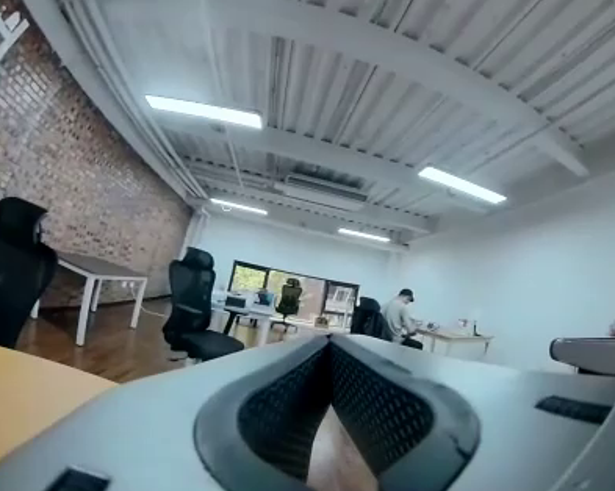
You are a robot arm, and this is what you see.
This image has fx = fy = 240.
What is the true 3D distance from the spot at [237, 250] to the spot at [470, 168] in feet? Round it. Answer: Approx. 16 ft
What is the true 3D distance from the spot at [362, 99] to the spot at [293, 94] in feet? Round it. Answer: Approx. 2 ft
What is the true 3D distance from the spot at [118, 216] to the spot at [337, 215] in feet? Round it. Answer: Approx. 13 ft
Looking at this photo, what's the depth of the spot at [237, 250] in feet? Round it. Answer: Approx. 17 ft
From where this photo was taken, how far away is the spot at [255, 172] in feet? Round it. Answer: Approx. 14 ft
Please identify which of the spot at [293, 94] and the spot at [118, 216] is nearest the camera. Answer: The spot at [293, 94]
